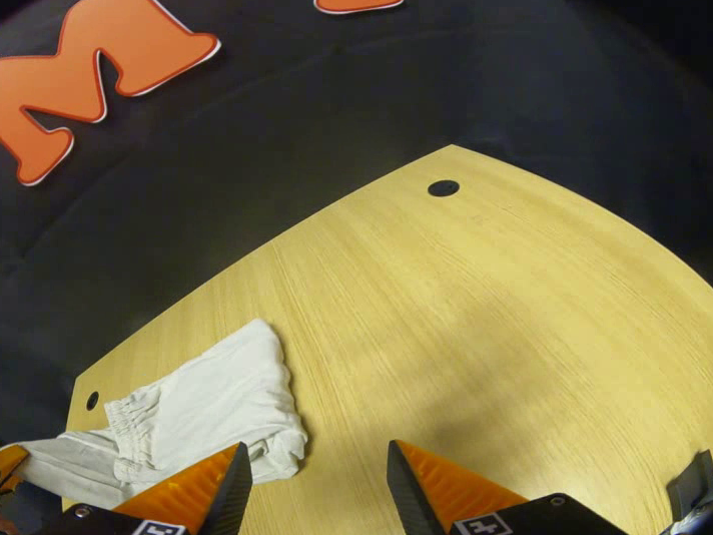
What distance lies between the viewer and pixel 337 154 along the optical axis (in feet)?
1.706

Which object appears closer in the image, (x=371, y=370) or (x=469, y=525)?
(x=469, y=525)

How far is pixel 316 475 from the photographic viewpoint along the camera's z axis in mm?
239

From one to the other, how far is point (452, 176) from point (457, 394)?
0.412 meters

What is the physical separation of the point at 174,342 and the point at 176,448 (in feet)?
0.750

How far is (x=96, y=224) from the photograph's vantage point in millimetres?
376

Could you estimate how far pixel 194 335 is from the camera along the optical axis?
0.459 m

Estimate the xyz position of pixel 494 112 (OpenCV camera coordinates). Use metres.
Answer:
(0.299, -0.376, 0.560)

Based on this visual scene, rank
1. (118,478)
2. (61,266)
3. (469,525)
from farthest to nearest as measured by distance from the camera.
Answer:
(61,266) > (118,478) > (469,525)

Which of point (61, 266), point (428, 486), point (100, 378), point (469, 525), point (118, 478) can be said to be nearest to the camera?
point (469, 525)

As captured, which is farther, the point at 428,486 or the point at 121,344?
the point at 121,344

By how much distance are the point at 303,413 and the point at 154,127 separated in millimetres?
463

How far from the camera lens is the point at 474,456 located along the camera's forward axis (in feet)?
0.689

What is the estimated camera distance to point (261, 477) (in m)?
0.238

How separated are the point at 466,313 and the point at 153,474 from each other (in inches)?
17.24

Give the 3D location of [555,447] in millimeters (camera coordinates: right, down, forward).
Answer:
(174, 154, 187)

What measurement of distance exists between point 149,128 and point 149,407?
0.452 meters

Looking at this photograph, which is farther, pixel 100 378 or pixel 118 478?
pixel 100 378

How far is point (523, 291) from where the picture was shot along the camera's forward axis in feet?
1.037

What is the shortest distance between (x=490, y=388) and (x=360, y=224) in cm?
34.5

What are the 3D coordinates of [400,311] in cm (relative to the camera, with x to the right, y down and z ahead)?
(5.0, 5.5, 35.9)

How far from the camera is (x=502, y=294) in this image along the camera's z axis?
324 millimetres

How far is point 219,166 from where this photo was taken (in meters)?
0.435
